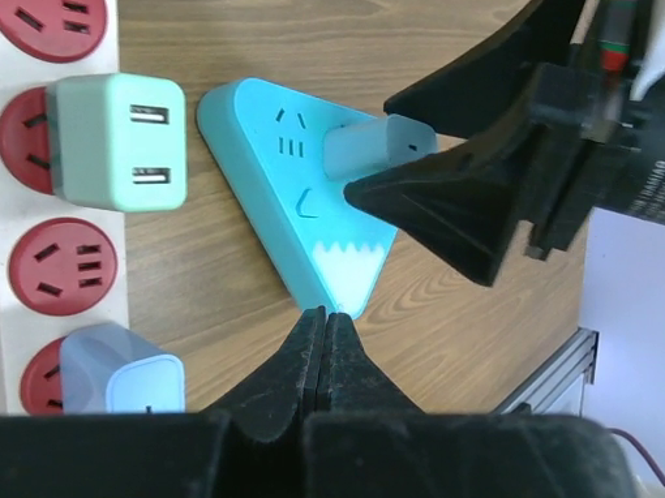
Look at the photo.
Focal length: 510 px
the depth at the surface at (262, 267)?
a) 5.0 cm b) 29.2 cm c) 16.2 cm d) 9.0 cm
b
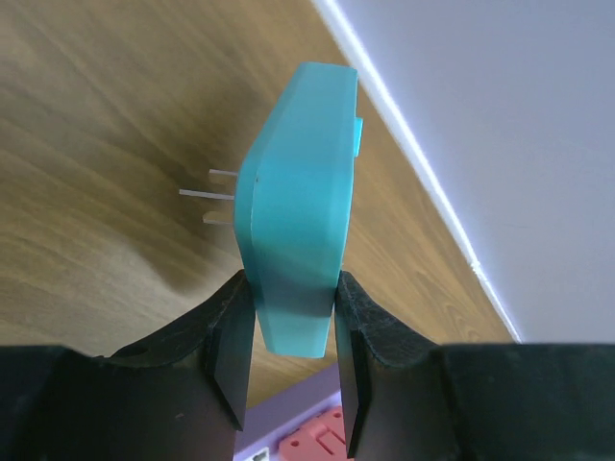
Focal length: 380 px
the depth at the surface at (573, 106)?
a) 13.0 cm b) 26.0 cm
b
